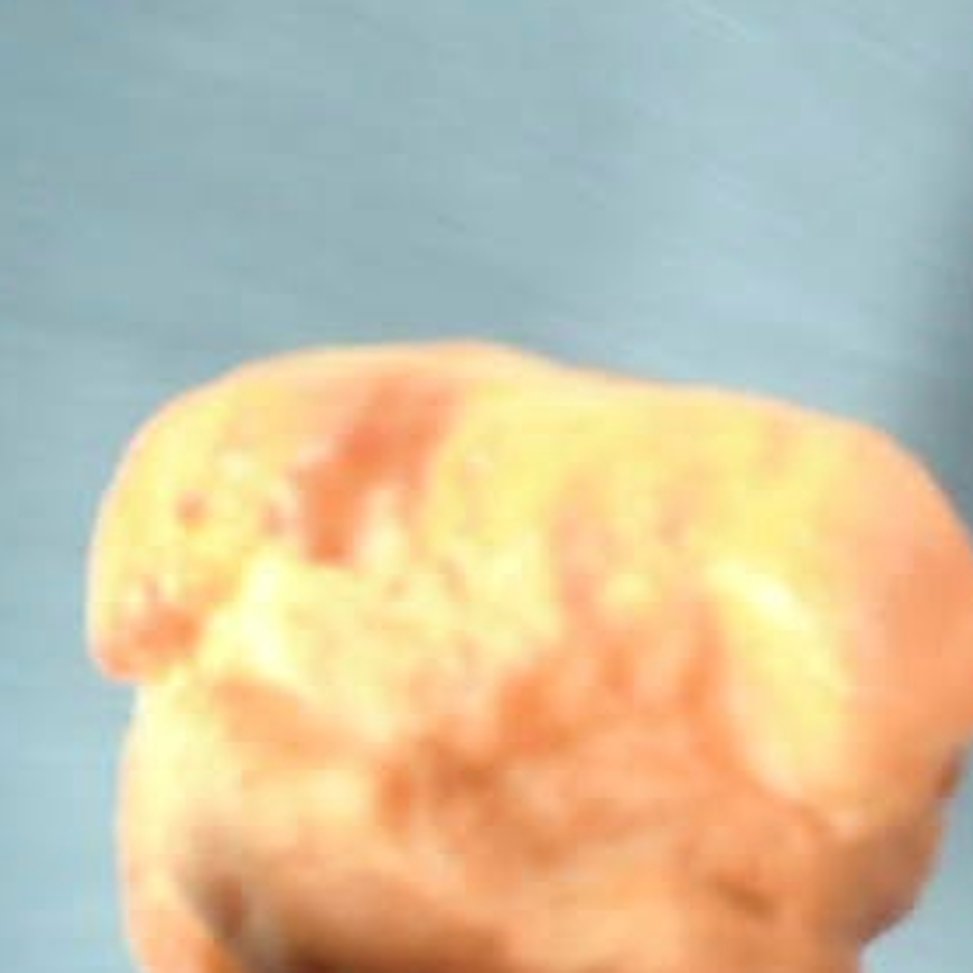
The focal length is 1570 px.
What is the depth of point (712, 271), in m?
0.246
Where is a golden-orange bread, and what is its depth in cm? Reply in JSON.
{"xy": [572, 691], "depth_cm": 7.8}
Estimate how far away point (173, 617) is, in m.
0.083
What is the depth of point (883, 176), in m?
0.237
